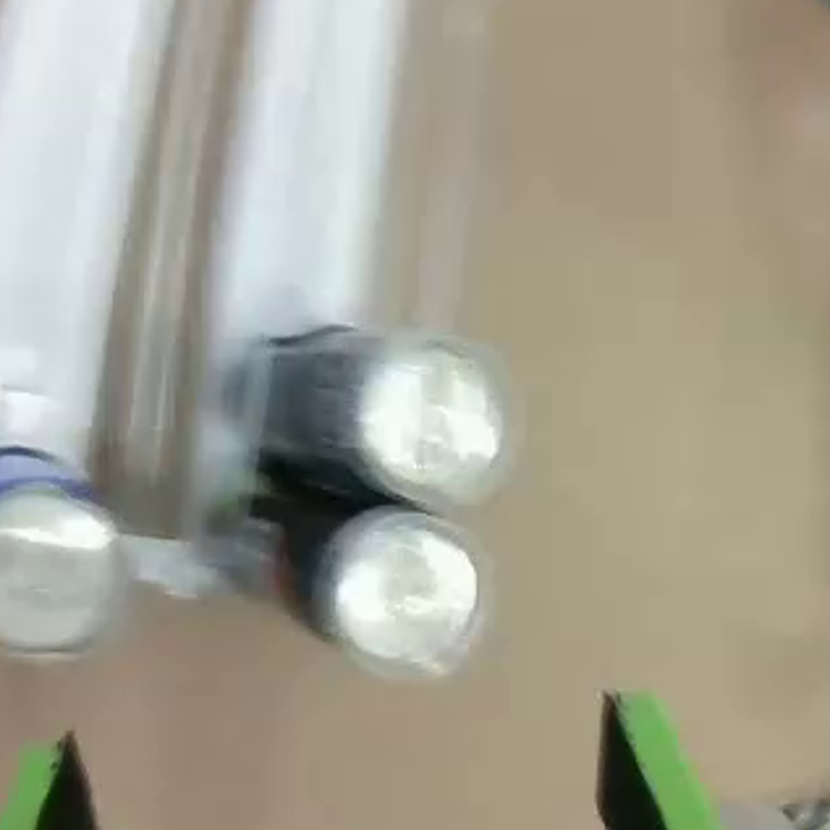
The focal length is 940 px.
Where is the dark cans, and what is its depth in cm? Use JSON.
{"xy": [399, 582], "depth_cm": 30.0}
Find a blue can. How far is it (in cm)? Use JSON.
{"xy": [30, 561], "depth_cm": 25.5}
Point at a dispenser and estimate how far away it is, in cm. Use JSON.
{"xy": [119, 113], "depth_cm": 38.3}
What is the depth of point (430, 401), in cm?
29.8
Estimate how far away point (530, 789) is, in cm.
52.0
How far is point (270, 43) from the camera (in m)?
0.408
